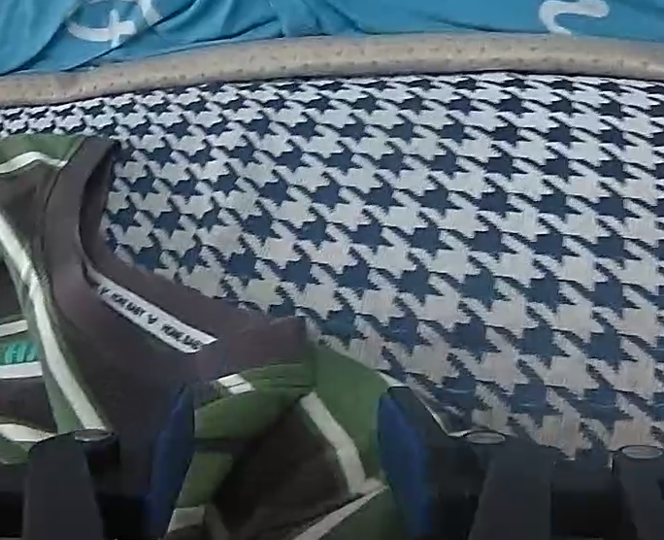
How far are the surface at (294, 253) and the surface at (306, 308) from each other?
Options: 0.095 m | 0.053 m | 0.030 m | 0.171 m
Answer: 0.030 m
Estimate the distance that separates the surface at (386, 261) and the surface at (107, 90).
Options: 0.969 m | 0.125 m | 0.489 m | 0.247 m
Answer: 0.247 m
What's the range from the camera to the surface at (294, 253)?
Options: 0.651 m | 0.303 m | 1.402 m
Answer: 0.303 m
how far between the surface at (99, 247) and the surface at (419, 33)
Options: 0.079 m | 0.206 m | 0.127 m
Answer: 0.206 m
